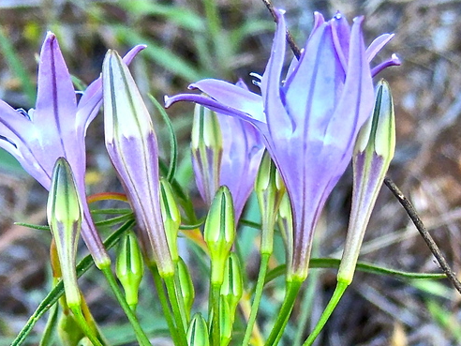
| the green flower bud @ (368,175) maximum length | 0.02 m |
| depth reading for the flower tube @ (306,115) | 0.12 m |
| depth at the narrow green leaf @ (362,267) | 0.14 m |
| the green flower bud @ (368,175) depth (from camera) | 0.13 m |
